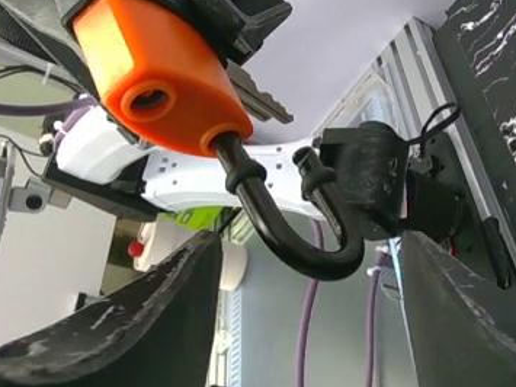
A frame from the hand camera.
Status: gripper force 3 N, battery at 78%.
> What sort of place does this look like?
A robotics lab or workshop
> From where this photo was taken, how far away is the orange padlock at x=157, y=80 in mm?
approximately 115 millimeters
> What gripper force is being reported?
The reported gripper force is 3 N.
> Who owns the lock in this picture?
I can't tell from the photo who owns the lock.
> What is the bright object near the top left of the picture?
It's an orange padlock with a key in it.
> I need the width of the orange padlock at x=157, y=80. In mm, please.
approximately 40 millimeters
